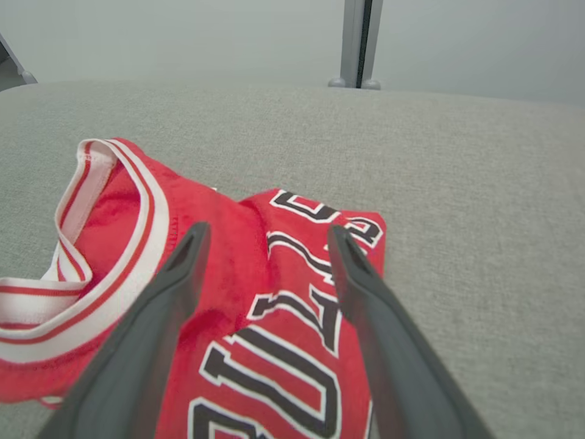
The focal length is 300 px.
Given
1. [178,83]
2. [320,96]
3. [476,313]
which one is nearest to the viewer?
[476,313]

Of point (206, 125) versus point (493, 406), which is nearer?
point (493, 406)

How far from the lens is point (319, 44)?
59.0cm

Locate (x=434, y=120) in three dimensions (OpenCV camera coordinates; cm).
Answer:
(13.7, -9.7, 29.7)

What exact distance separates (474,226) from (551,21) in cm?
50.4

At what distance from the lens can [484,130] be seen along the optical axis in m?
0.281

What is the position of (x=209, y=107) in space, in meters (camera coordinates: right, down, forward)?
(-0.096, -0.131, 0.339)

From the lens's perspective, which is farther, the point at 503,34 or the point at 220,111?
the point at 503,34

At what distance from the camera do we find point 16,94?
0.450m

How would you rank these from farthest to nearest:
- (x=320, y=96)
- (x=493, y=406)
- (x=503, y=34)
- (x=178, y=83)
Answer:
1. (x=503, y=34)
2. (x=178, y=83)
3. (x=320, y=96)
4. (x=493, y=406)

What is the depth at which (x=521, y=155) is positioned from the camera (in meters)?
0.254

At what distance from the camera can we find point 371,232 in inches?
7.01

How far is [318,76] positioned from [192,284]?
0.648m

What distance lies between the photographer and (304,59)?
0.618 metres

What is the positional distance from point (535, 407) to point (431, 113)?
0.852 feet

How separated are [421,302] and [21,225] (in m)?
0.304

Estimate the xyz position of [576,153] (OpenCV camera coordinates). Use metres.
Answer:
(0.239, -0.056, 0.256)

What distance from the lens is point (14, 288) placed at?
0.130 meters

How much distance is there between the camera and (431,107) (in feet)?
1.041

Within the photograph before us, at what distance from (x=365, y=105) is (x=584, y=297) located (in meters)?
0.245

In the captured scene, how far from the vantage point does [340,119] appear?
0.989ft

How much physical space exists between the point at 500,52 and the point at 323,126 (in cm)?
44.6

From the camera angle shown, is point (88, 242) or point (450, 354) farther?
point (88, 242)
